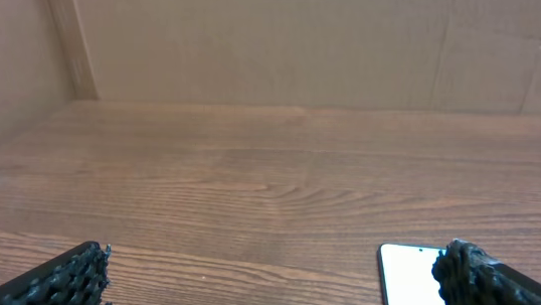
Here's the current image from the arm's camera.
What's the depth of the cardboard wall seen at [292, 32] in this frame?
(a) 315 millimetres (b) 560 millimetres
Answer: b
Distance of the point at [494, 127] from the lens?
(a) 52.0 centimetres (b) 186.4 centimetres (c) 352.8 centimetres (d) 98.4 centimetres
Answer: a
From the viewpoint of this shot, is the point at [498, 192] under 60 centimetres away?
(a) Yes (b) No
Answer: a
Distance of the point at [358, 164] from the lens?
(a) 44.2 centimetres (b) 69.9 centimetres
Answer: a
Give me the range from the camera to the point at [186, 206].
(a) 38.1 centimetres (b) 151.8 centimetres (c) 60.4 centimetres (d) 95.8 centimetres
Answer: a
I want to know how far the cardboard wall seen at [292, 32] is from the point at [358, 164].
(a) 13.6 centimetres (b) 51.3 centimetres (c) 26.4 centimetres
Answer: c
